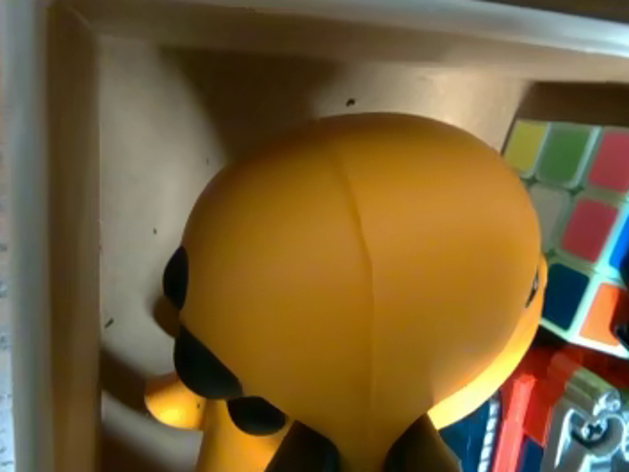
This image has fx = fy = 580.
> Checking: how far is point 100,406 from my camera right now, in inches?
6.7
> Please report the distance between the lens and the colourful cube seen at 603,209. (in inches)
5.7
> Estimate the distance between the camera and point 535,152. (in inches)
6.9
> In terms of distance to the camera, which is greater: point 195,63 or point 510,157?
point 510,157
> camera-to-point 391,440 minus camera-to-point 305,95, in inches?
-3.6
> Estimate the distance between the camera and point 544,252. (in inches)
6.3
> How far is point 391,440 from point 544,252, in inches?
4.1
